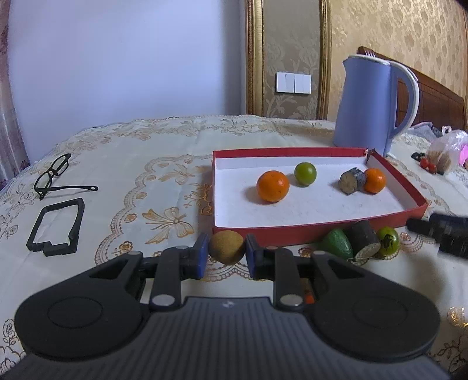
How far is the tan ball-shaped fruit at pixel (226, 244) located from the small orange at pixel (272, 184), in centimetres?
16.0
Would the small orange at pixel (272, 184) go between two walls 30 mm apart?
No.
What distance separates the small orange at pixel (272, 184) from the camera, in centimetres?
27.4
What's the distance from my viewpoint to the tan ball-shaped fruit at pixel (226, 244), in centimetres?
13.0
